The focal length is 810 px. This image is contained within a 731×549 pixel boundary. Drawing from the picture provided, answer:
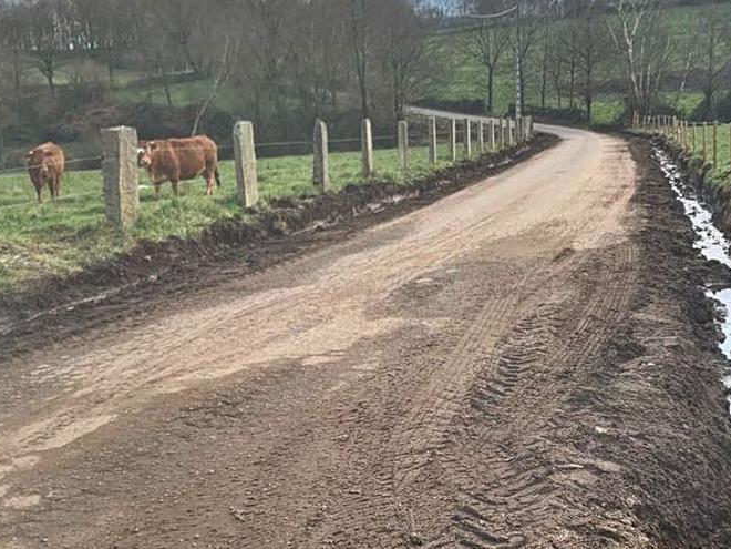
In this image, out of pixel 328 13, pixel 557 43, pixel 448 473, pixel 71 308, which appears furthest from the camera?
pixel 557 43

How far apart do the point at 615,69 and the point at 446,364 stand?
6439 centimetres

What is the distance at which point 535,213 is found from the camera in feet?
40.4

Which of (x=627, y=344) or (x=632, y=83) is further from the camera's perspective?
(x=632, y=83)

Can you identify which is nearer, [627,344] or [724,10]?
[627,344]

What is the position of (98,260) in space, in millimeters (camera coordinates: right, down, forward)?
(-2774, -149, 8512)

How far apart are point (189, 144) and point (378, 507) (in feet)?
37.4

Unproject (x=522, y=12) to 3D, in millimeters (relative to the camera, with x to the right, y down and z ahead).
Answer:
(12018, -20035, 62112)

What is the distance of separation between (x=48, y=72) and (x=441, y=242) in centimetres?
5235

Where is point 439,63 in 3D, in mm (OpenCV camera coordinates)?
(5279, -15063, 58143)

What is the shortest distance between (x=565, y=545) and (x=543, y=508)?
11.0 inches

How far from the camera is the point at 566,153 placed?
92.1 feet

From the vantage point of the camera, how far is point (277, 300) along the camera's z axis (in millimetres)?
7392

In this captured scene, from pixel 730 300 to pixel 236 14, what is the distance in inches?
1839

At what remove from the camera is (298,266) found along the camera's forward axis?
8887 mm

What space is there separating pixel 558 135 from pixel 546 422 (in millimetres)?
41065

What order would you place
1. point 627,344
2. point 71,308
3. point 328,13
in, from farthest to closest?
1. point 328,13
2. point 71,308
3. point 627,344

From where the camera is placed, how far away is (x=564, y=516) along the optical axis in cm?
351

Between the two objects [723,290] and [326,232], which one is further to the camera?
[326,232]

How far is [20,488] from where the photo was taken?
392 cm

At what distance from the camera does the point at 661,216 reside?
1197 centimetres

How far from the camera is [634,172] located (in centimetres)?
1967

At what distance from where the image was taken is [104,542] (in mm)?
3460
